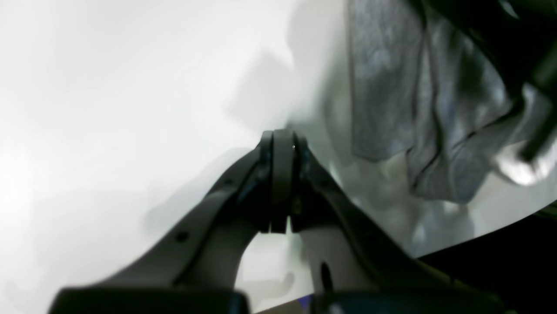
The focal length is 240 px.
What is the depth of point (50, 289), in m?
0.134
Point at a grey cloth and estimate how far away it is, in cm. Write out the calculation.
Location: (437, 110)
Opposite edges: (369, 159), (467, 35)
Apparent size = sqrt((467 - 369)^2 + (159 - 35)^2) = 158 px
Physical size ≈ 12.5 cm
Distance from the camera = focal length * physical size / apparent size = 240 * 12.5 / 158 = 19.0 cm
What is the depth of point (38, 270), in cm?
13.1
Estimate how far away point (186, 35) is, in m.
0.142
